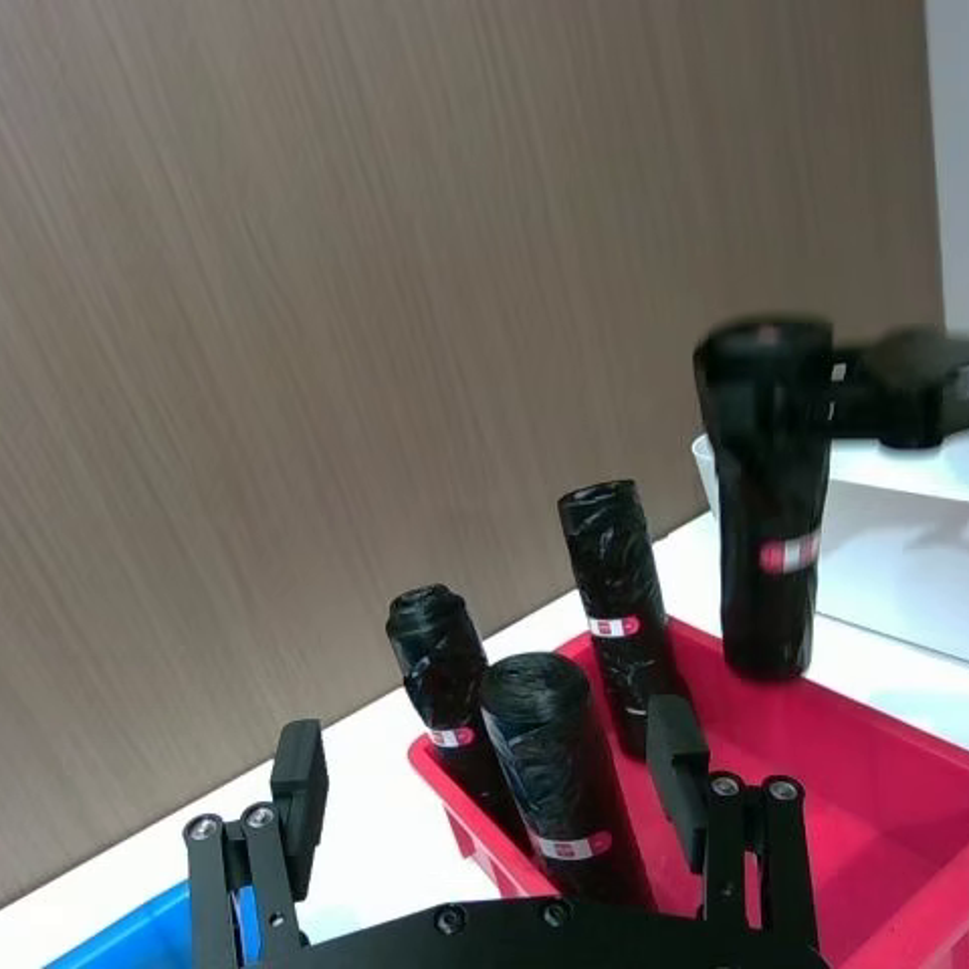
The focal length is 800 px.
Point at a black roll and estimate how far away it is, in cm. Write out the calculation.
Position in the image: (537, 701)
Endpoints: (518, 801), (612, 771)
Span in pixels = sqrt((612 - 518)^2 + (801 - 771)^2) = 99 px
Actual span: about 3.8 cm
Depth = focal length * actual span / span in pixels = 800 * 3.8 / 99 = 30.7 cm
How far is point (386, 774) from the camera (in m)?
0.527
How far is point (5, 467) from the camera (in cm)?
47.0
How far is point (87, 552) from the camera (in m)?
0.497
